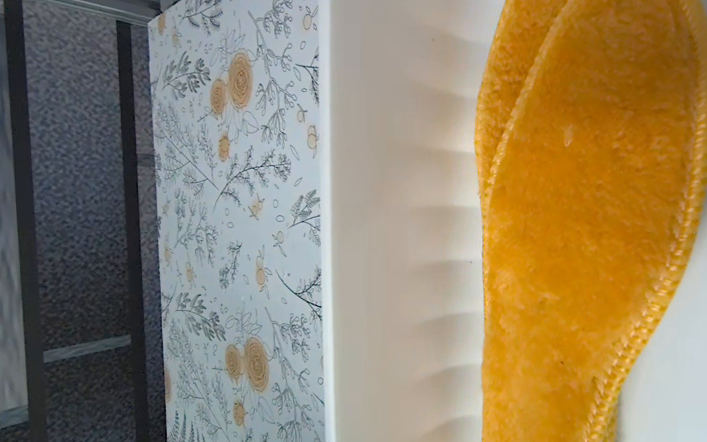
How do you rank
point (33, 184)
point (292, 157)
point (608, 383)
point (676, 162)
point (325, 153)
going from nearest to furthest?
1. point (676, 162)
2. point (608, 383)
3. point (325, 153)
4. point (292, 157)
5. point (33, 184)

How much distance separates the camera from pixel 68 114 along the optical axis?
57.2 cm

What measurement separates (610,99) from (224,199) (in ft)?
1.113

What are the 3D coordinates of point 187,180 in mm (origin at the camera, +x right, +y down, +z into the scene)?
(-141, -34, 485)

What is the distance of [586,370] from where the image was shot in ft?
0.473

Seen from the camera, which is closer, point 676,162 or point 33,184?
point 676,162

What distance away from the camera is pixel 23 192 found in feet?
1.818

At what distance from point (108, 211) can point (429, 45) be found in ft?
1.624

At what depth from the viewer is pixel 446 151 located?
7.60 inches

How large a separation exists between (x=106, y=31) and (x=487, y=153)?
53.0 cm

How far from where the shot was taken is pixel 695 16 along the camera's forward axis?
116 mm

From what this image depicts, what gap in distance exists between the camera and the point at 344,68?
0.565 feet

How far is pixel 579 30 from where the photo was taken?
143 mm

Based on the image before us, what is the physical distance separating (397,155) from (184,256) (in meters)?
0.360

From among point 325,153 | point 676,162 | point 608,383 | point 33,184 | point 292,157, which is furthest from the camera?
point 33,184

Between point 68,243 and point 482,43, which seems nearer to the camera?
point 482,43

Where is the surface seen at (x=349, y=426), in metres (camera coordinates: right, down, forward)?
(0.001, 0.072, 0.183)

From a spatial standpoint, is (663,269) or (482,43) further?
(482,43)

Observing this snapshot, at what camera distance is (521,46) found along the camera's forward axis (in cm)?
17.1

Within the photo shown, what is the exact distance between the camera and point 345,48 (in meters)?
0.172

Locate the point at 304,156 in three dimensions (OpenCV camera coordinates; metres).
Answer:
(-0.027, -0.039, 0.325)

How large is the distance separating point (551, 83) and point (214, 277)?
1.164 feet

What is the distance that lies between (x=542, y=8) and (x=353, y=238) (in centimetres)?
10.6
